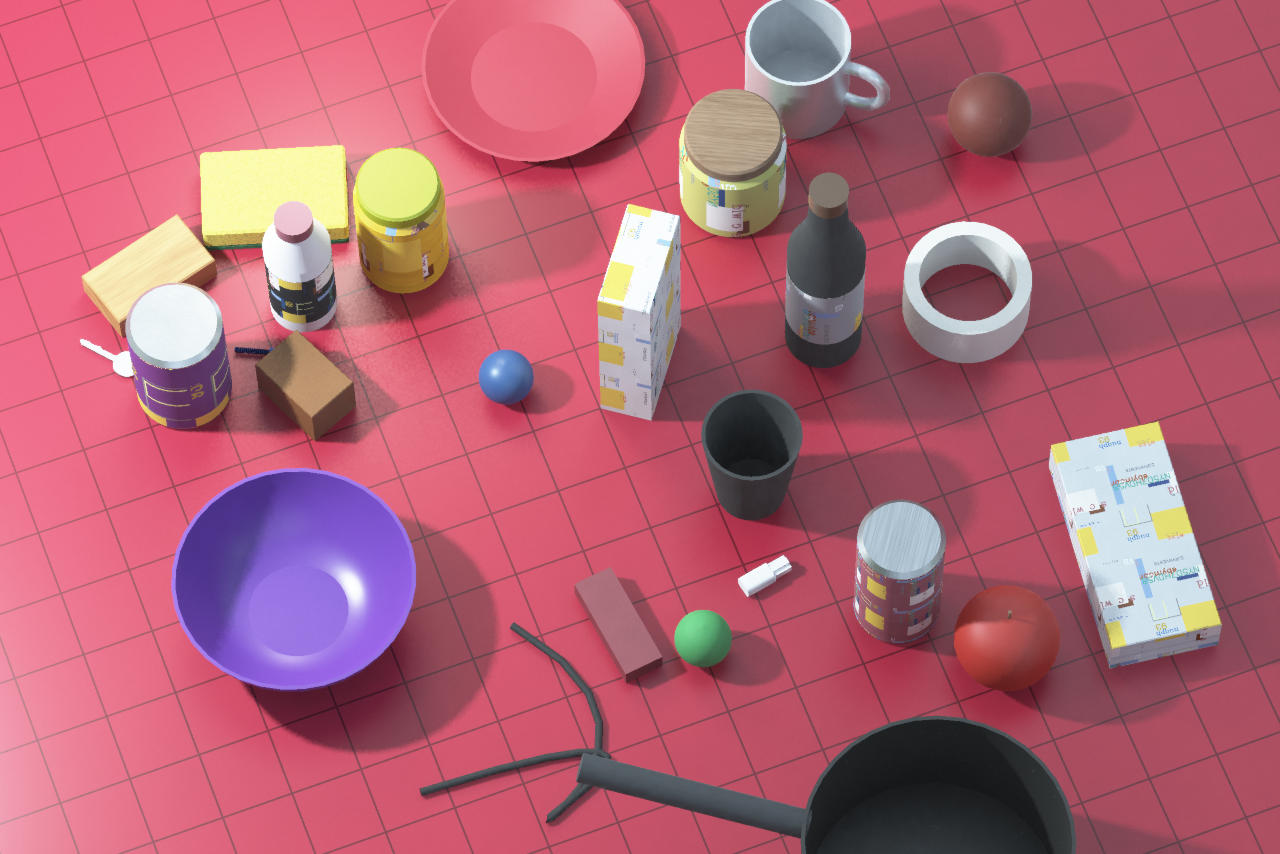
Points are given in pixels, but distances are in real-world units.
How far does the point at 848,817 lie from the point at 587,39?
702 mm

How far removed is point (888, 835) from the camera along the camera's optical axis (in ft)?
14.453

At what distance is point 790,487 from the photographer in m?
4.540

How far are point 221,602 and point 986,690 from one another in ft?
1.916

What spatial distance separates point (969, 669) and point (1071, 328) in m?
0.324

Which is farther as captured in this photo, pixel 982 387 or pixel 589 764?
pixel 982 387

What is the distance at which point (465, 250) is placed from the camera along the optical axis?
4636 millimetres

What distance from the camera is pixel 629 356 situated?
448.0 centimetres

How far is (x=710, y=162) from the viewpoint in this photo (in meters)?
4.553

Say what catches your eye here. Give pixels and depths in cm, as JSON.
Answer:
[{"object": "can", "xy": [899, 571], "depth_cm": 437.3}]

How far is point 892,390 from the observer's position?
15.017ft

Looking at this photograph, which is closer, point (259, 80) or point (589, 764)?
point (589, 764)

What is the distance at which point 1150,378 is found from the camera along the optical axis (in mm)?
4580

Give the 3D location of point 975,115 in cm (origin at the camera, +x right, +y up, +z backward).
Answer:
(26.2, 24.4, -461.8)

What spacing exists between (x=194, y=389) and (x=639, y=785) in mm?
500

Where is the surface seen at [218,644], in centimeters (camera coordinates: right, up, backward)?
(-31.8, -16.4, -445.9)

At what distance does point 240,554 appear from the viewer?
450.1 cm
